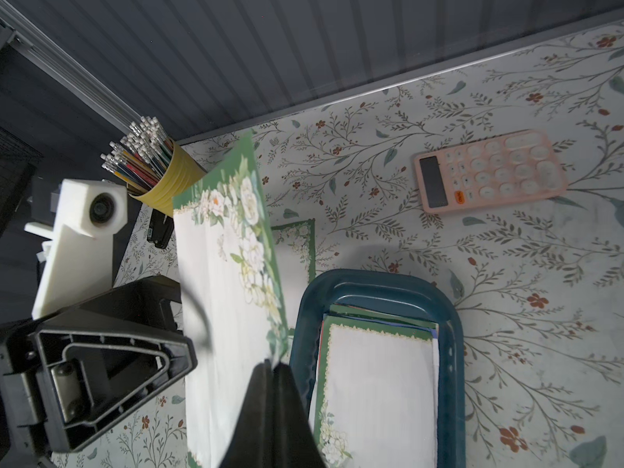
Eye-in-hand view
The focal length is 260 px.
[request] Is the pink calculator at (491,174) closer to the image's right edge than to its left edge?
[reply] Yes
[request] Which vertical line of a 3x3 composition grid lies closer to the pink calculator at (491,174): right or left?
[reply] Right
